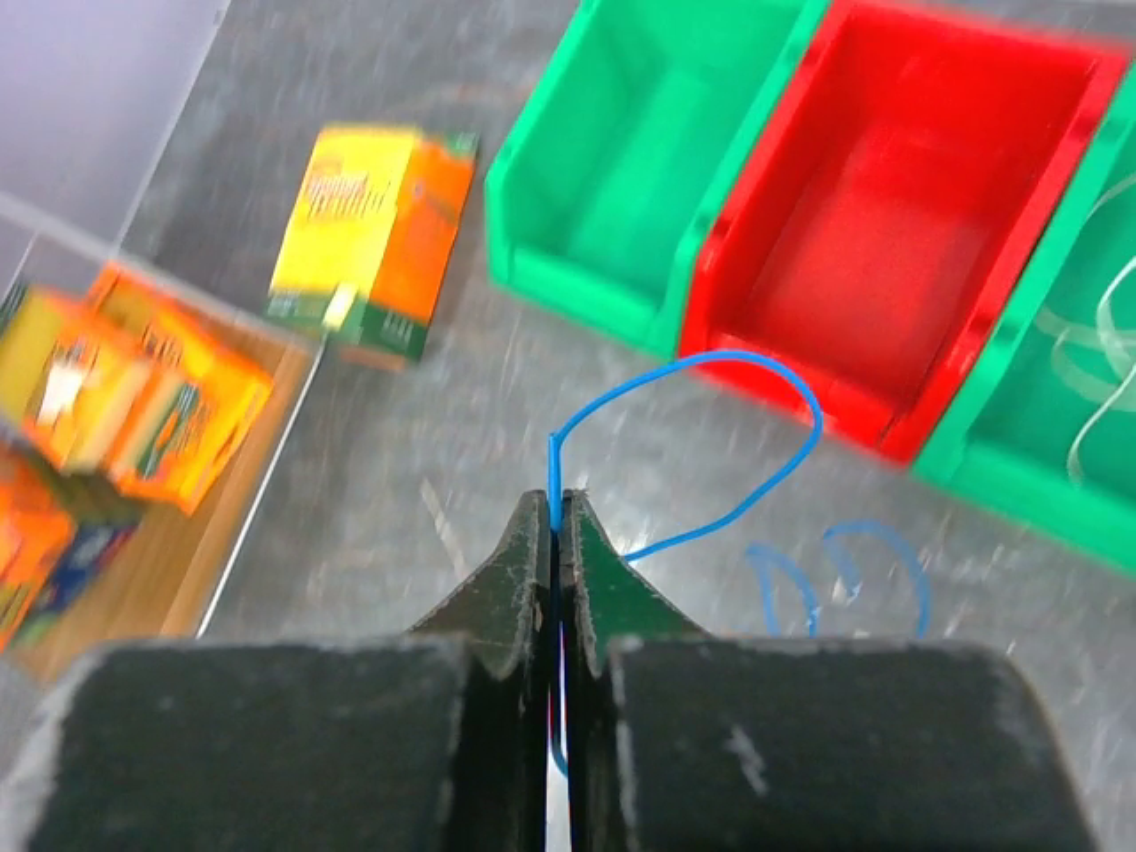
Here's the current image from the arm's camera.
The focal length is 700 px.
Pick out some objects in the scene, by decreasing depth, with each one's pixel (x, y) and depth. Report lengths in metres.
1. cardboard box: [164, 581]; 0.460 m
2. cardboard box: [189, 421]; 0.434 m
3. green plastic bin: [606, 190]; 0.417 m
4. cardboard box: [370, 236]; 0.388 m
5. cardboard box: [70, 380]; 0.387 m
6. red plastic bin: [897, 194]; 0.362 m
7. green plastic bin: [1041, 432]; 0.318 m
8. white cable: [1115, 343]; 0.314 m

